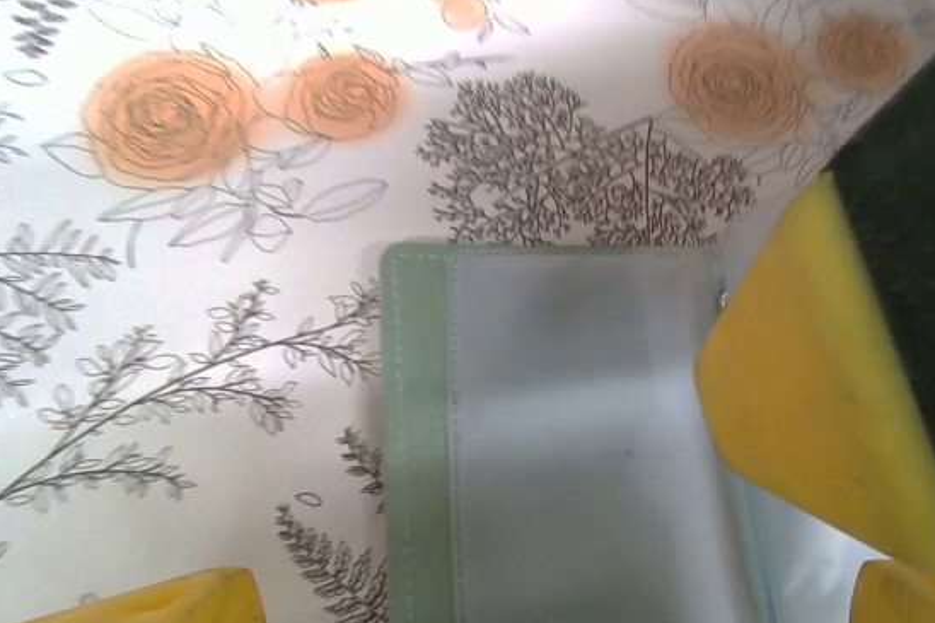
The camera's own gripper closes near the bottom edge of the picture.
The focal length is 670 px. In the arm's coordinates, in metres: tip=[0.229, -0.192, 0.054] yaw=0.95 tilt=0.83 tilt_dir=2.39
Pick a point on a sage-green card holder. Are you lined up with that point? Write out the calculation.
Sage-green card holder: at (601, 596)
Going straight down, the gripper lands at: (531, 598)
Offset right in the image ≈ 0.014 m
Offset up in the image ≈ 0.000 m
Image right, in the arm's axes = (cos(yaw), sin(yaw)) = (cos(0.95), sin(0.95)) = (0.582, 0.813)
Image up, in the arm's axes = (-sin(yaw), cos(yaw)) = (-0.813, 0.582)
Move = offset right × image right + offset up × image up = 0.014 × (0.582, 0.813) + 0.000 × (-0.813, 0.582) = (0.008, 0.011) m
New position = tip + move = (0.229, -0.192) + (0.008, 0.011) = (0.237, -0.181) m
Distance to move = √(0.008² + 0.011²) = 0.014 m
Lined up (within 0.02 m)? 0.014 < 0.02, so yes
